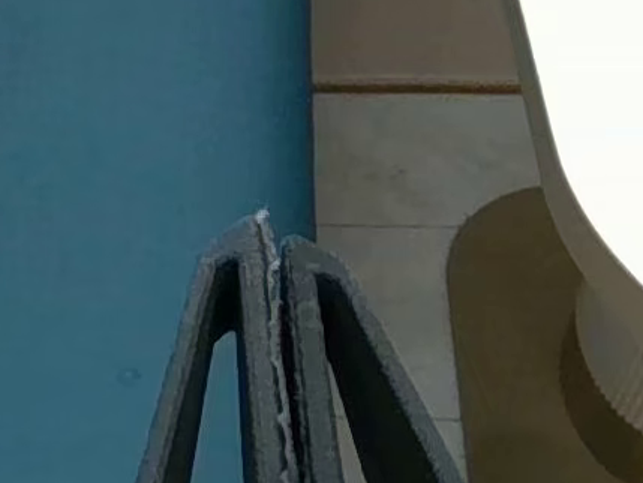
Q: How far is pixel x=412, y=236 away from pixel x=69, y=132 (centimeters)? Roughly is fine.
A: That's roughly 69 cm.
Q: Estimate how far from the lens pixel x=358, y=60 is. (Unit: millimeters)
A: That's 1658 mm.
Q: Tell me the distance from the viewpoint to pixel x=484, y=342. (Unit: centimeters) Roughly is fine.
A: Estimated at 126 cm.
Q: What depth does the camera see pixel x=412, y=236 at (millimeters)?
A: I'd estimate 1429 mm.
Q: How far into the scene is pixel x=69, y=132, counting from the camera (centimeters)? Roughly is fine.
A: Depth: 84 cm.
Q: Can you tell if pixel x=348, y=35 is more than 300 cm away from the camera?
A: no
